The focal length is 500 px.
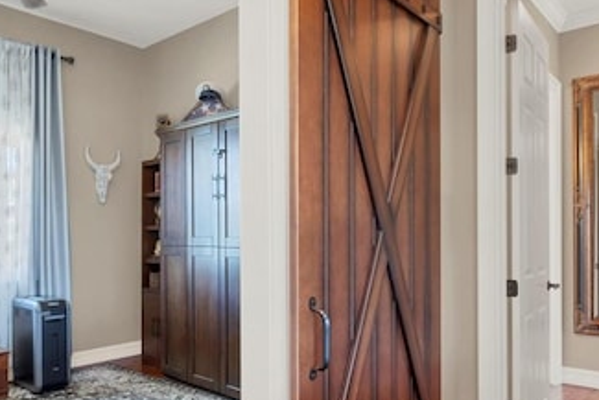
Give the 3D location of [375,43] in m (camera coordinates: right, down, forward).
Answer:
(0.28, -0.60, 2.02)

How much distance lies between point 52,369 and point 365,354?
3070mm

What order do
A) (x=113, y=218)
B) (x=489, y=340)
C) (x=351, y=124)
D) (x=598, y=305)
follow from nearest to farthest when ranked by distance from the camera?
(x=351, y=124), (x=489, y=340), (x=598, y=305), (x=113, y=218)

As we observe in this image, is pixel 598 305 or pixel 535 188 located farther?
pixel 598 305

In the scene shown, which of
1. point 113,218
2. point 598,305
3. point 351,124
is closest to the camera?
point 351,124

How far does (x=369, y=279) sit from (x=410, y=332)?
0.40 m

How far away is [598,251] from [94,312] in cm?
457

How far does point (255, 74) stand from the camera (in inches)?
64.0

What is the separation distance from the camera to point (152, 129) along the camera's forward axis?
539 centimetres

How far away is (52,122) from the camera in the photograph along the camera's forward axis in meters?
4.49

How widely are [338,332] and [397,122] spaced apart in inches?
36.2

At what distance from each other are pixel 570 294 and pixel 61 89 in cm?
488

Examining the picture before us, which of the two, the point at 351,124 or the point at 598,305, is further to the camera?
the point at 598,305

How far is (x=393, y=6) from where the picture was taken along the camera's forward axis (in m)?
2.16

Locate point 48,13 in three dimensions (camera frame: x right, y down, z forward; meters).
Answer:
(-2.33, -1.71, 4.57)

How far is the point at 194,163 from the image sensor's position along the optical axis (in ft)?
14.1

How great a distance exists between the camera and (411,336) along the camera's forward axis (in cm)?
215

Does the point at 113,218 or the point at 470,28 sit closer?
the point at 470,28

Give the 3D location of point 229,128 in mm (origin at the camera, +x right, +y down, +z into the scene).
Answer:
(-580, -562, 4026)

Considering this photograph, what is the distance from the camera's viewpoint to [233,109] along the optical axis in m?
4.20

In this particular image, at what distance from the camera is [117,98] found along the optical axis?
5213mm

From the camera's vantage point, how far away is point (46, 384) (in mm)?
3782

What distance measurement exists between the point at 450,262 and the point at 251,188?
1.47m
